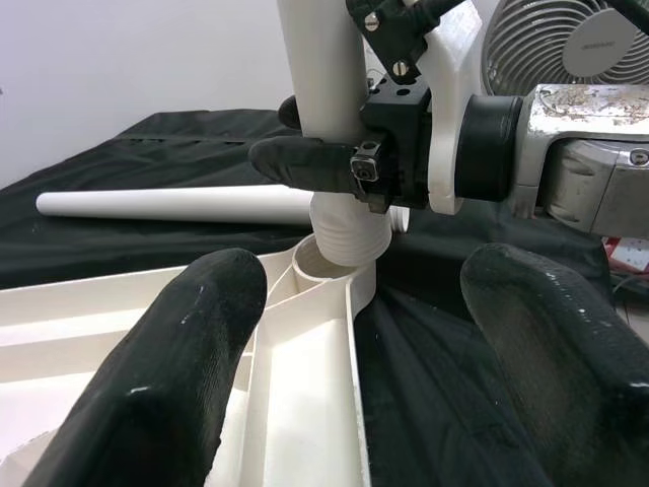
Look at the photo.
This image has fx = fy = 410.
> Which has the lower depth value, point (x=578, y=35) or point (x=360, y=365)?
Point (x=360, y=365).
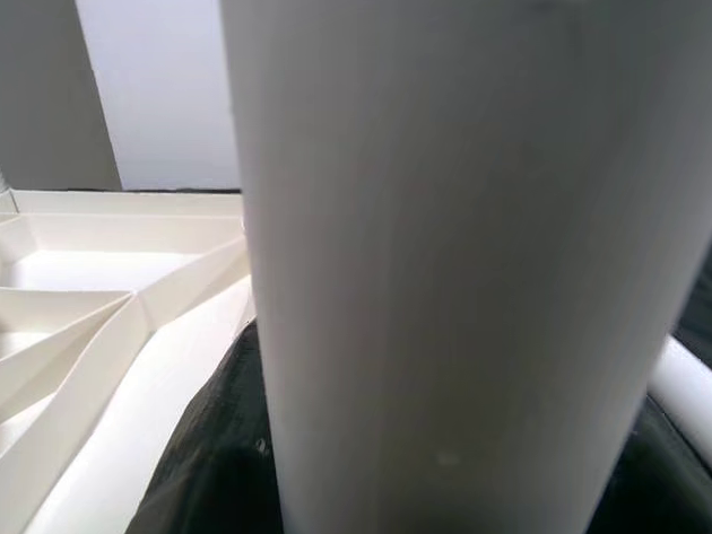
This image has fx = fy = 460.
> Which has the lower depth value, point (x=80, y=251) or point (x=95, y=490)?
Point (x=95, y=490).
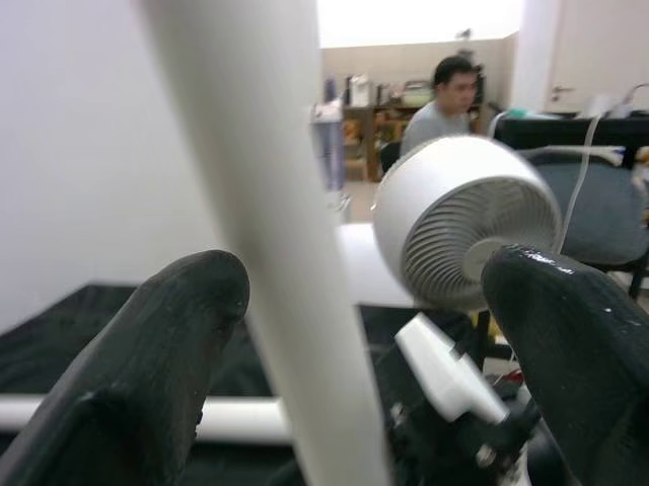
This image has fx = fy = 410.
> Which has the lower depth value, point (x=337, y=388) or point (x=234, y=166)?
Point (x=234, y=166).
